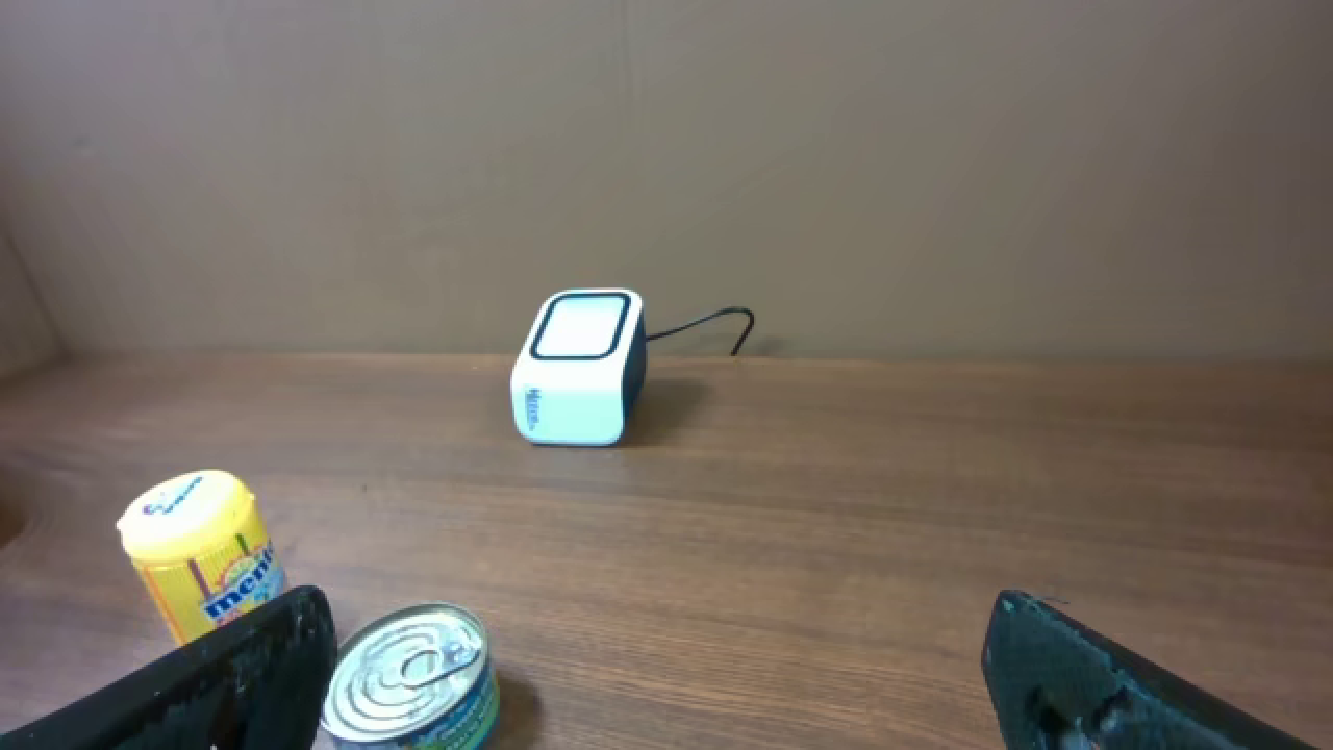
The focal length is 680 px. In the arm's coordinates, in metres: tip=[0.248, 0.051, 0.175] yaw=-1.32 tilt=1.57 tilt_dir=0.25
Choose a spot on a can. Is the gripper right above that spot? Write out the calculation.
Can: at (196, 542)
Going straight down, the gripper lands: below the picture
Gap right in the picture ≈ -0.233 m
Gap up in the picture ≈ 0.184 m
Picture right, in the arm's axes = (cos(yaw), sin(yaw)) = (cos(-1.32), sin(-1.32)) = (0.248, -0.969)
Picture up, in the arm's axes = (-sin(yaw), cos(yaw)) = (0.969, 0.248)
Move = gap right × picture right + gap up × picture up = -0.233 × (0.248, -0.969) + 0.184 × (0.969, 0.248) = (0.121, 0.271) m
Target = tip + move = (0.248, 0.051) + (0.121, 0.271) = (0.369, 0.322) m
Distance to move = √(0.121² + 0.271²) = 0.297 m
Lined up (within 0.02 m)? 0.297 ≥ 0.02, so no
